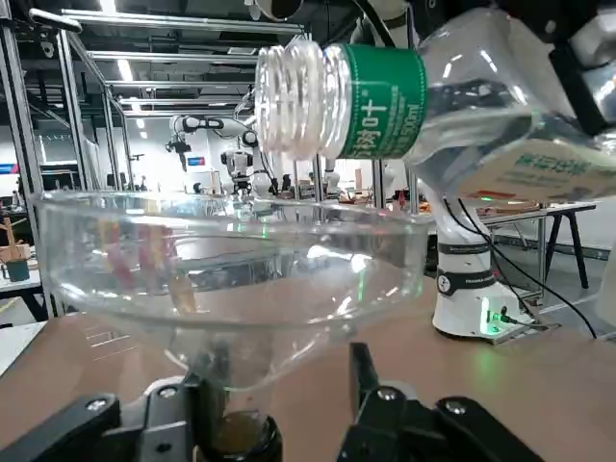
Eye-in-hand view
1. How far forward, along the gripper's axis, is the bottle at [456, 108] from the tips of the jaws?
6.5 cm
2. What's the left-right and up-down distance between where the gripper is pointing and the bottle at [456, 108]?
8.8 cm to the right and 11.4 cm up
